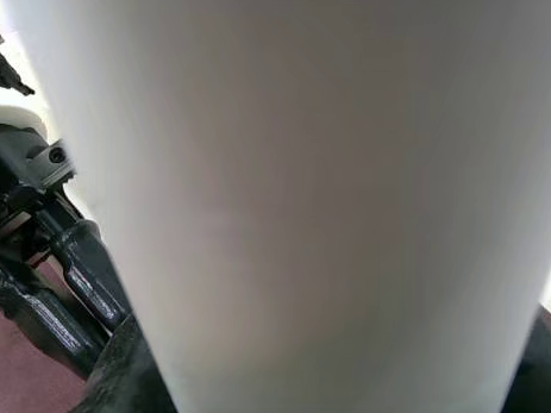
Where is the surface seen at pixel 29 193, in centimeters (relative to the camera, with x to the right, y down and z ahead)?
(-6.9, -0.4, 13.3)

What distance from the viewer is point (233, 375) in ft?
0.213

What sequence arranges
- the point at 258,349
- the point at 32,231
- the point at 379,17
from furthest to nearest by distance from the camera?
the point at 32,231 → the point at 258,349 → the point at 379,17

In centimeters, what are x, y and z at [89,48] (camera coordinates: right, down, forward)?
(-1.8, -1.5, 4.7)

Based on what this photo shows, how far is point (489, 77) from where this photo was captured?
0.146 ft

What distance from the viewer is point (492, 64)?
0.144ft

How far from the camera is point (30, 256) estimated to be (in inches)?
5.30

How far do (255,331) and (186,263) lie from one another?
0.041 feet

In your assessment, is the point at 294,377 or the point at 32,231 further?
the point at 32,231

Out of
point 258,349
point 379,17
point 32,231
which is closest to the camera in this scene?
point 379,17

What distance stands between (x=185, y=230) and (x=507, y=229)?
0.037m

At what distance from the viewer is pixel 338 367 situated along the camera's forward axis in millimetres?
63

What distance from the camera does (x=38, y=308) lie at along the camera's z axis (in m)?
0.127

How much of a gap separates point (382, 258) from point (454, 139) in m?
0.015

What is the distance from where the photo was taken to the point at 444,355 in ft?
0.206

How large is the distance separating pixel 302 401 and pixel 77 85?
0.050 metres

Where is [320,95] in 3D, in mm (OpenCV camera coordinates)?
(4, -10, 45)

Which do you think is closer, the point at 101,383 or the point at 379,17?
the point at 379,17

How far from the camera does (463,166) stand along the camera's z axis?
49 mm

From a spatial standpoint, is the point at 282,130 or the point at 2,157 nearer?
the point at 282,130

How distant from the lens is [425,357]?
62 mm

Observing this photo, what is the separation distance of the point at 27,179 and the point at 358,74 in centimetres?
12.0

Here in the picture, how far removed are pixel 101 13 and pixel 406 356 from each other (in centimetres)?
5.3
